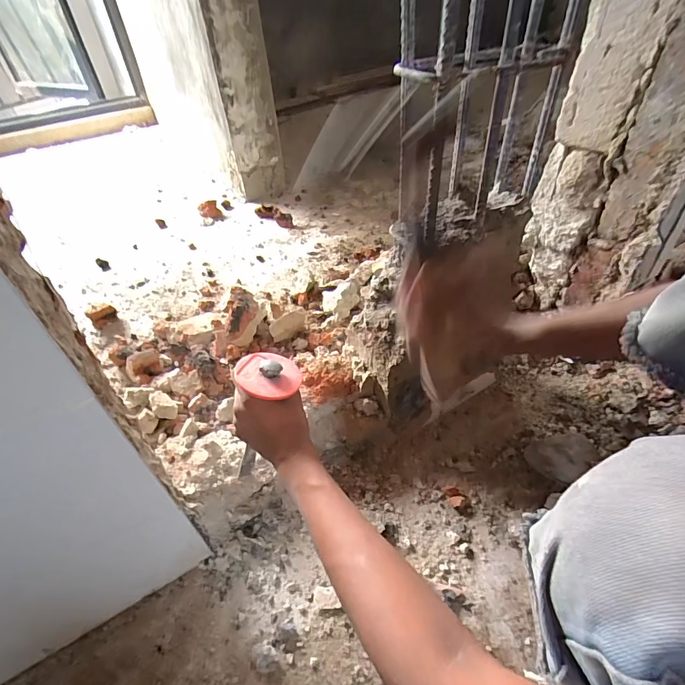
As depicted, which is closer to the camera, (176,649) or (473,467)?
(176,649)

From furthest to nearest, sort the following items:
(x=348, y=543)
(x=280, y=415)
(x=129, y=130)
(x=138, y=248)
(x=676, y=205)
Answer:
1. (x=129, y=130)
2. (x=138, y=248)
3. (x=676, y=205)
4. (x=280, y=415)
5. (x=348, y=543)

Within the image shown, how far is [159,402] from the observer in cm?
64.9

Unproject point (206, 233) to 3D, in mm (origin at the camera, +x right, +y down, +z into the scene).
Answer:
(-396, -317, 1166)

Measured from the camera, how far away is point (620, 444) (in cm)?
61.9

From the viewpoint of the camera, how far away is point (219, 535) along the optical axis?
1.804ft

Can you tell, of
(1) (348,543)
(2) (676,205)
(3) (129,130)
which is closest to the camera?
(1) (348,543)

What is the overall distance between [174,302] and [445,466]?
0.689m

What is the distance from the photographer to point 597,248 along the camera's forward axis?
0.699 metres

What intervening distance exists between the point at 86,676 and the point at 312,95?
227.4 cm

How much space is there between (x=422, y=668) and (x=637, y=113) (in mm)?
707

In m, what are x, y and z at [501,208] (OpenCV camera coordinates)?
(0.203, -0.173, 0.521)

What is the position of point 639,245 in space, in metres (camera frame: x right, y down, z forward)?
(0.452, -0.149, 0.623)

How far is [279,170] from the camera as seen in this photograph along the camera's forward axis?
1.292m

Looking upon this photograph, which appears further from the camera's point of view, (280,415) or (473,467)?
(473,467)

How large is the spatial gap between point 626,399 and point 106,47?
8.742ft

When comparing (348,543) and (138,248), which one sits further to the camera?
(138,248)

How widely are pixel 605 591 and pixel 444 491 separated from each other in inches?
17.46

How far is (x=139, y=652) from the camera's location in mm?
474

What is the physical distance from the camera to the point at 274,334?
78.3cm

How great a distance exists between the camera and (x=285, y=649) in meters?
0.468

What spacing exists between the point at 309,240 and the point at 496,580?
885 mm

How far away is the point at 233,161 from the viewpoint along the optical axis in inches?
49.05
